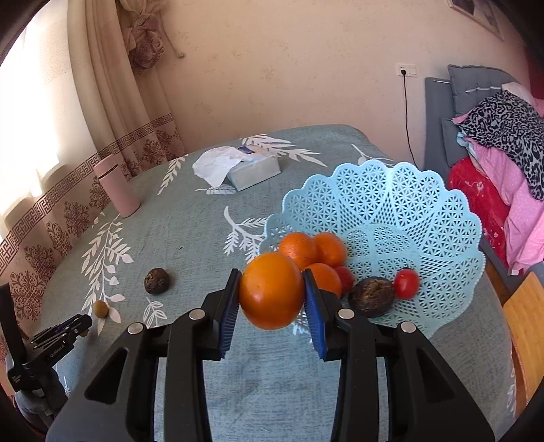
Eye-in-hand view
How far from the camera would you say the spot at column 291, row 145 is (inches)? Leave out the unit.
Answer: 19.3
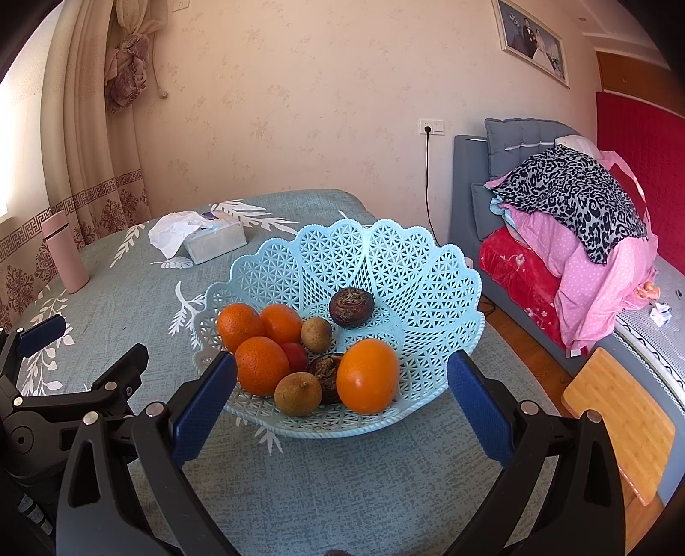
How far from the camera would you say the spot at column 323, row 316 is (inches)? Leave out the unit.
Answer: 9.6
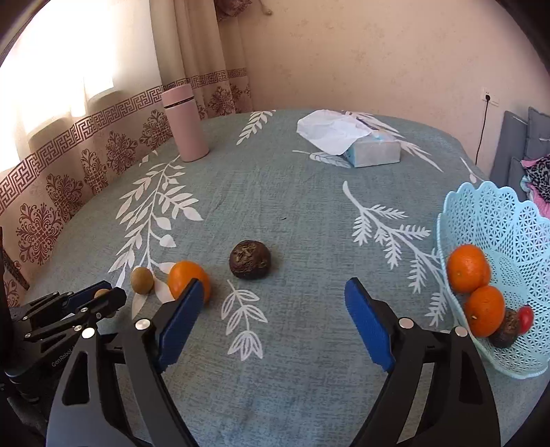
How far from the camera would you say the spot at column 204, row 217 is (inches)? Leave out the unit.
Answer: 10.4
